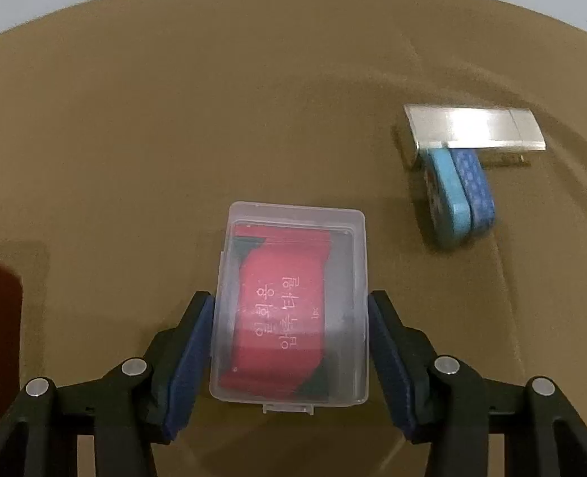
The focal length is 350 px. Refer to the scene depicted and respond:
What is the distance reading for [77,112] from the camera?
170mm

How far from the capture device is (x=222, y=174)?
152 mm

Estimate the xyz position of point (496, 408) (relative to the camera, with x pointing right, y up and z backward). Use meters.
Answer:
(0.049, -0.042, -0.065)

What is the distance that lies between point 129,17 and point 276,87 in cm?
15.7

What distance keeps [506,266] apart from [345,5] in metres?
0.212

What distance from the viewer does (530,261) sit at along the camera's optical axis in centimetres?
13.6

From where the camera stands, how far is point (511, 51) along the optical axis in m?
0.206

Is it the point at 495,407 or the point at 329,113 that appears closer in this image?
the point at 495,407

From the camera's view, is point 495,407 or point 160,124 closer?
point 495,407

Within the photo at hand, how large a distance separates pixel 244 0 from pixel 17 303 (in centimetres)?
25.0

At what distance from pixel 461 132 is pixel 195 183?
12.8 cm

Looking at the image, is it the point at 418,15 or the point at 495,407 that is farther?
the point at 418,15

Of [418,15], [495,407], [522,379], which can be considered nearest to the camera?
[495,407]

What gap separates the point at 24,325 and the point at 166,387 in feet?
0.356

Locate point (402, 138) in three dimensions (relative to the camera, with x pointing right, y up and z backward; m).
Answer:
(0.055, 0.049, -0.162)

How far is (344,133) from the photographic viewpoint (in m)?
0.162

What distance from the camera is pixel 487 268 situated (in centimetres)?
13.5

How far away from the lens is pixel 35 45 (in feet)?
0.679

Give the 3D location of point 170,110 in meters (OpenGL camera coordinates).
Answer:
(-0.066, 0.068, -0.168)

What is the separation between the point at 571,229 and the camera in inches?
5.67

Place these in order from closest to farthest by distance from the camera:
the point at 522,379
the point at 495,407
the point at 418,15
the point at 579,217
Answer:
the point at 495,407 < the point at 522,379 < the point at 579,217 < the point at 418,15

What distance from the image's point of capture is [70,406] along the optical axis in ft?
0.210

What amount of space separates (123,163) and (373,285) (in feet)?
0.431
